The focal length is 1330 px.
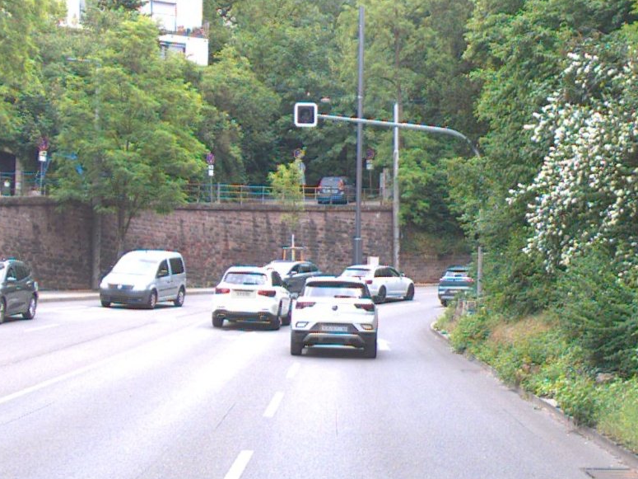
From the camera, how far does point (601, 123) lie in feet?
62.5

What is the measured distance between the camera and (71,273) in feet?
180

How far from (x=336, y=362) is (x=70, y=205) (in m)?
32.4

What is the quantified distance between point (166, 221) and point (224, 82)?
713 inches

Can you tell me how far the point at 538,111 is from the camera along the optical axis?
78.6 ft

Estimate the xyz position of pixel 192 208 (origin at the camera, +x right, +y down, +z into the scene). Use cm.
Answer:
(-590, -139, 6269)

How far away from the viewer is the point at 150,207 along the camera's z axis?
198 ft

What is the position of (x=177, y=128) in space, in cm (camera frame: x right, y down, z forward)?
(-587, -439, 5607)

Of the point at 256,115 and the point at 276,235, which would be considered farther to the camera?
the point at 256,115

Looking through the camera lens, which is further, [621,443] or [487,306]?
[487,306]

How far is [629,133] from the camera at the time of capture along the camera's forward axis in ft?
62.7

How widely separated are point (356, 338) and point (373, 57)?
4982 centimetres

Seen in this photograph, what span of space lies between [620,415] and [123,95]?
149 ft

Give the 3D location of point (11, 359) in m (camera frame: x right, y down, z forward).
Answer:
(-5.21, 1.96, 22.92)

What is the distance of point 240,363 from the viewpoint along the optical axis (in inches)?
957

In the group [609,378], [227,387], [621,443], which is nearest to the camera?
[621,443]

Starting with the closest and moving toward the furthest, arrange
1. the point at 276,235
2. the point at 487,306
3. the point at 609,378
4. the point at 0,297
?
the point at 609,378 → the point at 0,297 → the point at 487,306 → the point at 276,235

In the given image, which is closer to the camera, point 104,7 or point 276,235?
point 276,235

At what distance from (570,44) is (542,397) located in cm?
588

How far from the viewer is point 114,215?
2290 inches

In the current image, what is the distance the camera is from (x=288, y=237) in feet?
222

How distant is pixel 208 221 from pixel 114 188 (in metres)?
8.00

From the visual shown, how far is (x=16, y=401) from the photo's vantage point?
16.5 metres
